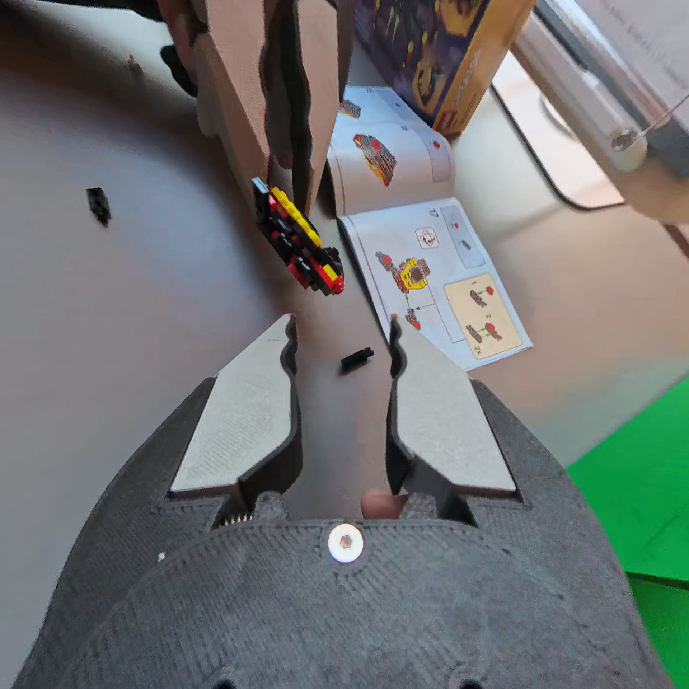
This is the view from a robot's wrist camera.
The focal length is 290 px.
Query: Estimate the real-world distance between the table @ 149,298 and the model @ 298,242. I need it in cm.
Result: 9.9cm
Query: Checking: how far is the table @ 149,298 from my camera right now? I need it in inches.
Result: 6.6in
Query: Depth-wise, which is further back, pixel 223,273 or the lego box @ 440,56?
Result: the lego box @ 440,56
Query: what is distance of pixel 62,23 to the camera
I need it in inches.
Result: 8.6in
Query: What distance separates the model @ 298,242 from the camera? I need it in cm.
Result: 14.0cm
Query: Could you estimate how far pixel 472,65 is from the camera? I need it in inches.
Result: 8.3in
